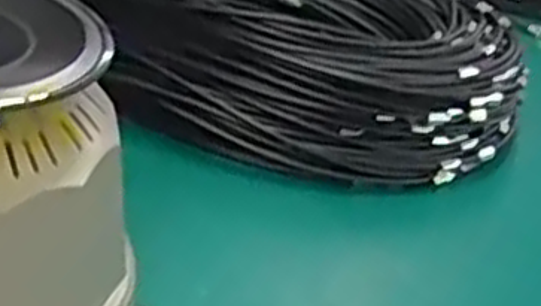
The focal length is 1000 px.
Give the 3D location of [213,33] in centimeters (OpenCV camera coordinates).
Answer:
(-3.5, -7.4, 62.2)

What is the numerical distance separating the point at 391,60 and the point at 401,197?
0.290 ft

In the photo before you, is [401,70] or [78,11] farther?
[401,70]

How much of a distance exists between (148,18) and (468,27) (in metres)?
0.23

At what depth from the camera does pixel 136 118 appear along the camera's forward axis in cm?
62.9

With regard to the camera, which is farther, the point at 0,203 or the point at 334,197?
the point at 334,197

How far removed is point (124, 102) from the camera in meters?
0.63

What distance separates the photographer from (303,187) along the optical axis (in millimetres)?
629

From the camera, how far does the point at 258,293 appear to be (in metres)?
0.70

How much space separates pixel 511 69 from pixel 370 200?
137 millimetres

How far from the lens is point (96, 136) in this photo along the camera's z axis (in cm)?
41.9

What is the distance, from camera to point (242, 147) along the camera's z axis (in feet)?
2.03

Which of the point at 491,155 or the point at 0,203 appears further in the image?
the point at 491,155

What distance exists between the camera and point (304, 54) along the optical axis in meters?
0.62

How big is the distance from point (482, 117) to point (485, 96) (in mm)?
14

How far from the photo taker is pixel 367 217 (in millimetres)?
646

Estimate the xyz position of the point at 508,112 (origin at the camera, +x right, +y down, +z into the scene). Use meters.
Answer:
(0.167, -0.028, 0.692)

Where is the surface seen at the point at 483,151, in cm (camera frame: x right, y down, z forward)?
(14.2, -0.1, 66.3)

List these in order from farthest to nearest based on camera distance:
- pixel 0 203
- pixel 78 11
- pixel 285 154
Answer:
pixel 285 154 → pixel 78 11 → pixel 0 203

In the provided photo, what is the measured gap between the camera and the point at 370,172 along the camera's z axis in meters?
0.62

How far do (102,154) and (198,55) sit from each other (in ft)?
0.71

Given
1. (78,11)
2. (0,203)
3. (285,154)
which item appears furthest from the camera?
(285,154)

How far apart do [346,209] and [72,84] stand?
278mm
